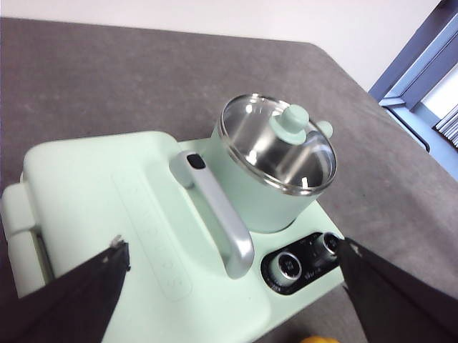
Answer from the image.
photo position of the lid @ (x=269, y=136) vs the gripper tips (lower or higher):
higher
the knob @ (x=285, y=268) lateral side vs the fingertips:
right
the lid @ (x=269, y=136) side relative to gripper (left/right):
right
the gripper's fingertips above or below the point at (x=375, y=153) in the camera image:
below
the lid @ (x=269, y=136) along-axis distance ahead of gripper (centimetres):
26.8
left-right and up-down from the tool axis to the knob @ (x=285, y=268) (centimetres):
right 5.5 / down 15.5
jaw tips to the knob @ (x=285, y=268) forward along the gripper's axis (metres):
0.194
